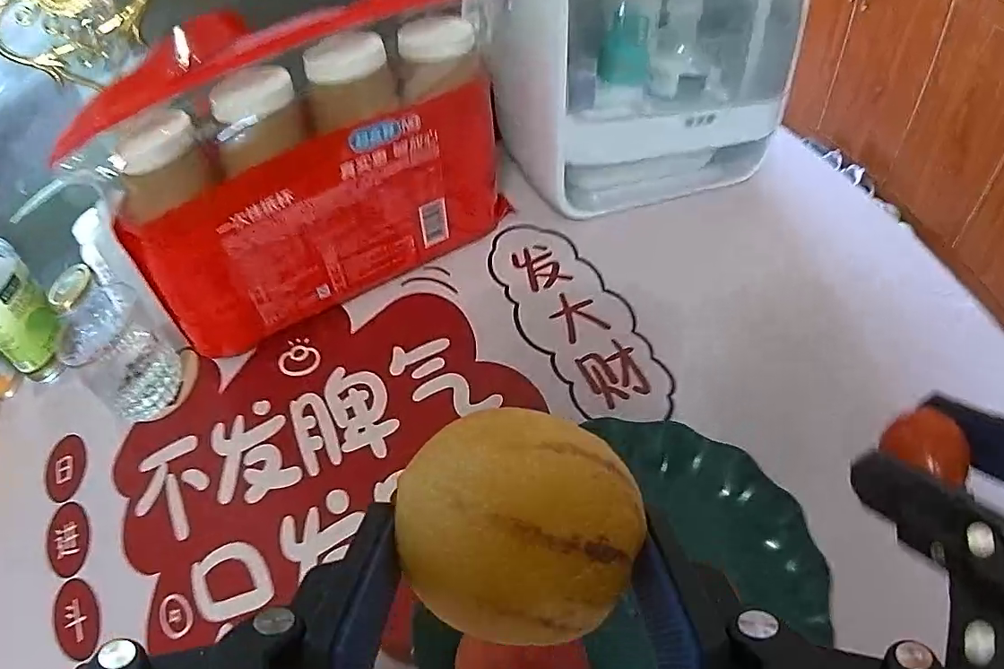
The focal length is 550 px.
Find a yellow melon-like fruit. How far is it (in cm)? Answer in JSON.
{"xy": [518, 513], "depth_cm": 9.2}
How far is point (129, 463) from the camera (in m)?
0.353
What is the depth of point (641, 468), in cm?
32.1
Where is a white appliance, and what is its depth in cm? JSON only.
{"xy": [647, 35], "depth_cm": 34.9}
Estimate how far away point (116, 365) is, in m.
0.352
